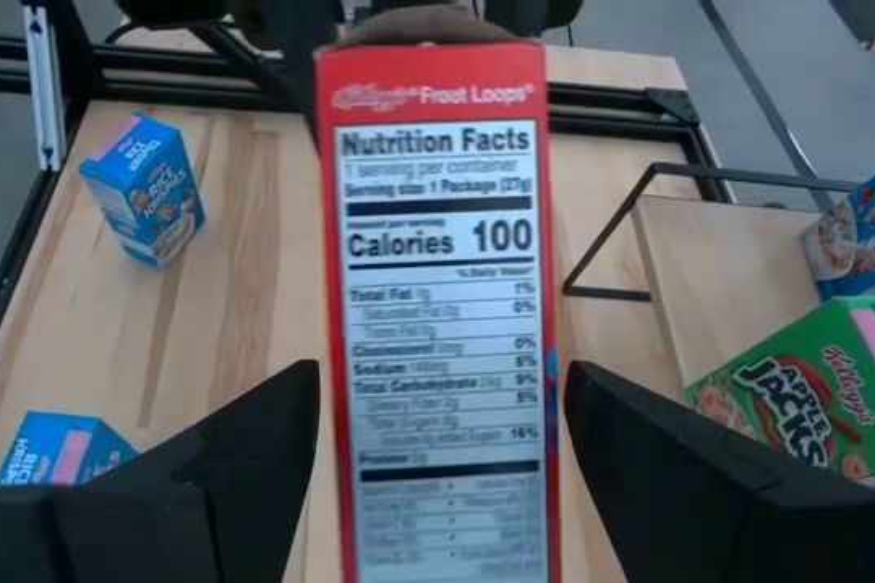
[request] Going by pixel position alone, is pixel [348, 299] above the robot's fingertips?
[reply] yes
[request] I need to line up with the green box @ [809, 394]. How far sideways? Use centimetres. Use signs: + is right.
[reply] +18.3
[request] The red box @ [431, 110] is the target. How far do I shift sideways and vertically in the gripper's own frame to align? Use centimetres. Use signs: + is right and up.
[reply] -0.4, +5.4
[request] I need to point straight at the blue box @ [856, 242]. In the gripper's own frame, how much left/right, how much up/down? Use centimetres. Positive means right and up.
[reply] +30.6, -3.6
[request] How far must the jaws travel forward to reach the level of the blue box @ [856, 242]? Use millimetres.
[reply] 254
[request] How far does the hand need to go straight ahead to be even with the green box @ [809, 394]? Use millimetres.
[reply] 117
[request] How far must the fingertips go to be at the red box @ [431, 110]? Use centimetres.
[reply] 5.4
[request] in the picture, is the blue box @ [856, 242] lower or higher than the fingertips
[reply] higher
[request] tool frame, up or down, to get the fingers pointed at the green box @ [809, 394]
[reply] down
